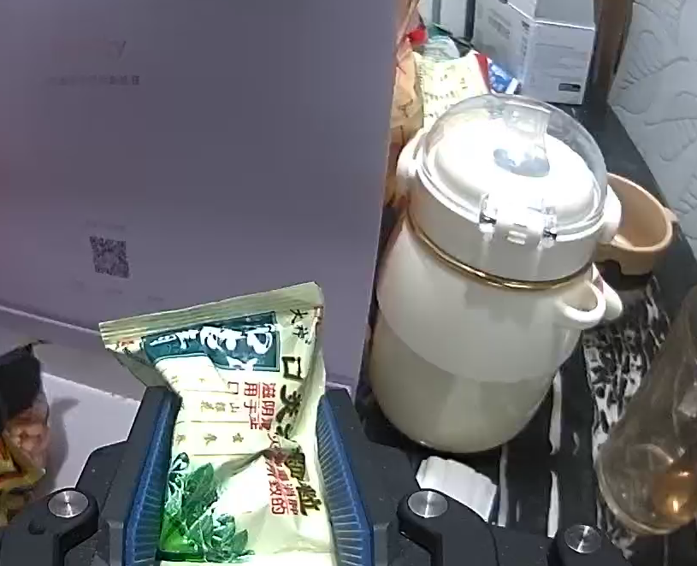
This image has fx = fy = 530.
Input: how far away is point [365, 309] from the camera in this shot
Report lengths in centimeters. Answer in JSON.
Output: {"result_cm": 20}
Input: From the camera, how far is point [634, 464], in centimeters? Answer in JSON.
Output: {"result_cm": 22}
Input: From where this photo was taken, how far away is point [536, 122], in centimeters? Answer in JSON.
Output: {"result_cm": 19}
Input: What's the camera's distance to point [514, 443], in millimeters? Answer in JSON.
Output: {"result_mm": 271}
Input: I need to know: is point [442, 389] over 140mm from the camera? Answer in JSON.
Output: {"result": true}
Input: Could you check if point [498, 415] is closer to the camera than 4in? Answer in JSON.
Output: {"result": false}
